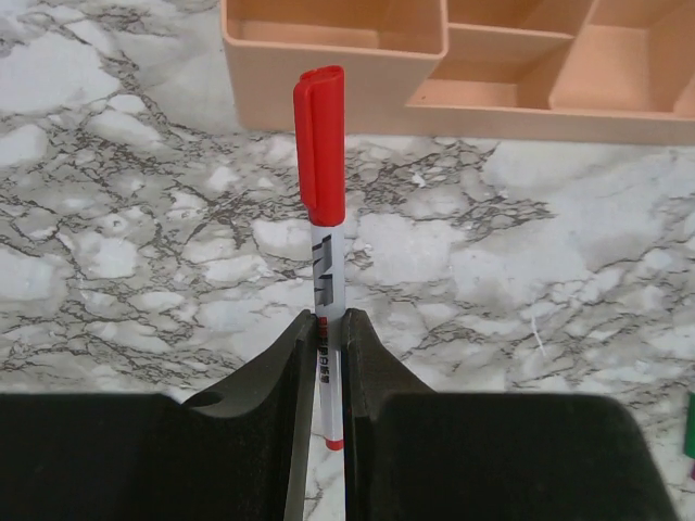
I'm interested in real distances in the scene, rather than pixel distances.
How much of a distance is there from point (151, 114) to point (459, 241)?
186 millimetres

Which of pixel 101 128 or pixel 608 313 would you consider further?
pixel 608 313

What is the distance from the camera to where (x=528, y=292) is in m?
0.26

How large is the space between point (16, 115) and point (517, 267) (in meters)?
0.29

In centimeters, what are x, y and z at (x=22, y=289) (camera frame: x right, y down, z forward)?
(-16.4, 1.1, 21.0)

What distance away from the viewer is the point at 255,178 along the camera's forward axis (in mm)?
233

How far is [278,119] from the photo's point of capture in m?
0.22

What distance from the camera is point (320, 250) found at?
128 mm

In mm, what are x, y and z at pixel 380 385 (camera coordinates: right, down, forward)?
(6, 23, 82)

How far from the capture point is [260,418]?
5.6 cm

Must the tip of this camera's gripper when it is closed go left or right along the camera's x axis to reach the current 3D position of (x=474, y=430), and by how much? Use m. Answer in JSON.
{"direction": "right", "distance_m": 0.017}

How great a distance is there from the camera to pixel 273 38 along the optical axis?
234 mm

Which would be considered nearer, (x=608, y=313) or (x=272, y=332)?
(x=272, y=332)

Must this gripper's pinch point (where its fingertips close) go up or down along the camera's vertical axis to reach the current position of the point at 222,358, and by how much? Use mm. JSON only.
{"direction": "down", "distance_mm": 31}

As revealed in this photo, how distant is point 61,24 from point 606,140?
12.58 inches

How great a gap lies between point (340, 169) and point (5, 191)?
19.3cm

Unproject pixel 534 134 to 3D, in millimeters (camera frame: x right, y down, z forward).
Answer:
(111, -80, 255)

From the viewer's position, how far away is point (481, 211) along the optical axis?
0.847ft

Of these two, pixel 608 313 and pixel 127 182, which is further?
pixel 608 313

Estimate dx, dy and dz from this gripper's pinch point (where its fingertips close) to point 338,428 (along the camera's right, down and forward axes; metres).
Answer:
(0.002, 0.043, 0.013)

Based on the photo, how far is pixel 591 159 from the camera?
274 millimetres

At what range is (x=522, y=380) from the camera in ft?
0.85

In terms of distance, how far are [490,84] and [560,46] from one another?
0.145 ft

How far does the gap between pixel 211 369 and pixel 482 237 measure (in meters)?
0.17

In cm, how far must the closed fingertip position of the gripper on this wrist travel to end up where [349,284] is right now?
9.3
